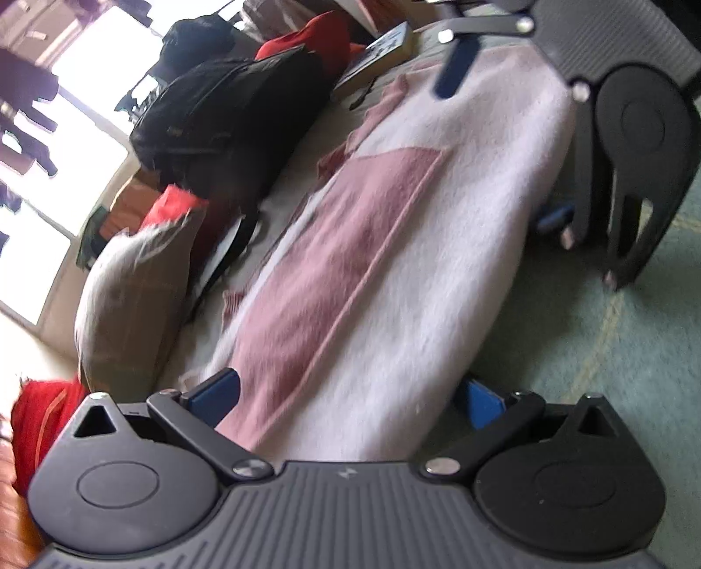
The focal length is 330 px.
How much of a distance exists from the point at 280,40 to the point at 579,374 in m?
1.036

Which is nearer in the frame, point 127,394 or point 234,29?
point 127,394

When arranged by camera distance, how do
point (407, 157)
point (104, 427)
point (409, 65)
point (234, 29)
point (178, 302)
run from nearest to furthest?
point (104, 427)
point (407, 157)
point (409, 65)
point (178, 302)
point (234, 29)

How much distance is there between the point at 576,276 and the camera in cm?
11.5

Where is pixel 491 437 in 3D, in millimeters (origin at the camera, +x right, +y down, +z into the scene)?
(35, 35, 69)

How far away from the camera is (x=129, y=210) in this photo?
4.514 ft

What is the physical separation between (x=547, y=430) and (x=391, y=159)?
0.222 metres

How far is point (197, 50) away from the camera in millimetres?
1189

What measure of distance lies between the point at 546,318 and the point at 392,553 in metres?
0.113

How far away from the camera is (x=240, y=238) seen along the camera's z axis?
0.464m

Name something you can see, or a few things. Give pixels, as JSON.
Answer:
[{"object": "folded pink garment", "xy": [394, 263]}]

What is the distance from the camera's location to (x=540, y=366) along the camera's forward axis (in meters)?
0.110

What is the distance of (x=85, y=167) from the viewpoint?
1.637 m

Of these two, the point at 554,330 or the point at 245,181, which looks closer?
the point at 554,330

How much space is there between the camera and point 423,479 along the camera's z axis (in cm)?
5.8

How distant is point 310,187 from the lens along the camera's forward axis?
1.270 feet

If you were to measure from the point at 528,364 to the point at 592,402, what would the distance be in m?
0.040

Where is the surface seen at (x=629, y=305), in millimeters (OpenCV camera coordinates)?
(109, 4, 91)
